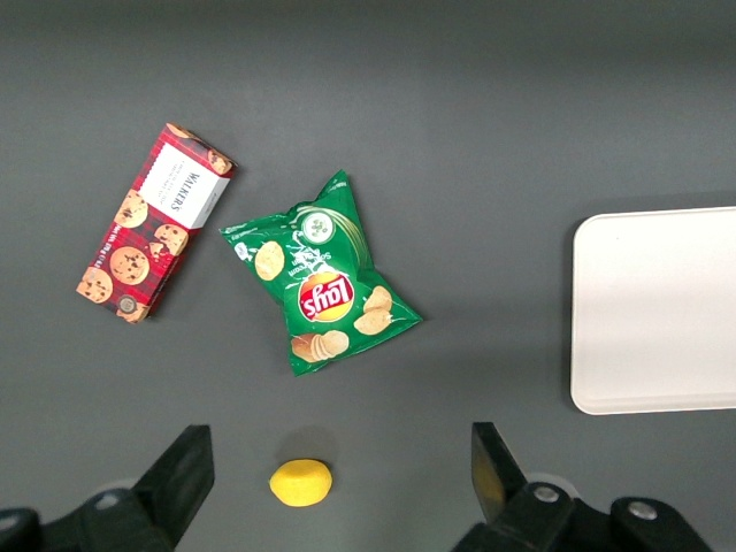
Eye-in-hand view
I'd like to know the distance between the point at column 2, row 395 and the point at column 426, row 224. Use centimetres. Format: JSON
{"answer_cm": 52.1}
What is the distance between the camera and the point at column 520, row 232 in centimetres? Format: JSON
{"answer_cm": 54.1}
Checking: how far is the point at column 243, row 150 from the point at column 520, row 232 in centimetres? Format: JSON
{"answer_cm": 34.5}
How far away does the point at column 2, row 395 sit from the point where this was shot in centimetres? Format: JSON
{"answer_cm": 50.0}
What's the camera depth reading for the point at column 426, row 224 in centimetres? Format: JSON
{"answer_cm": 54.0}
Given 20 centimeters, is the point at column 323, row 31 nearer the camera than that? Format: JSON
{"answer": false}
